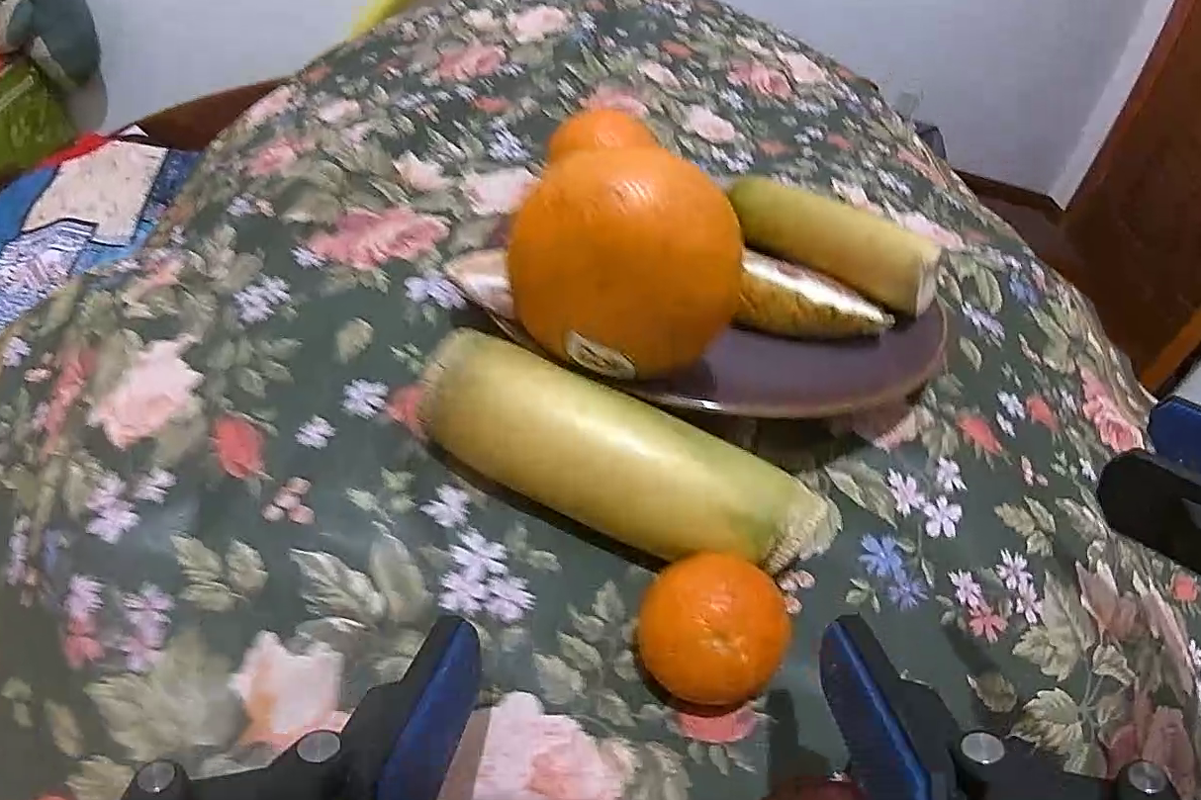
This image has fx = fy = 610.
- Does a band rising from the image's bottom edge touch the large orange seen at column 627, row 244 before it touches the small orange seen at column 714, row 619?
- No
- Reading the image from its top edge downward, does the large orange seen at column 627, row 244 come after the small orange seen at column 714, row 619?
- No
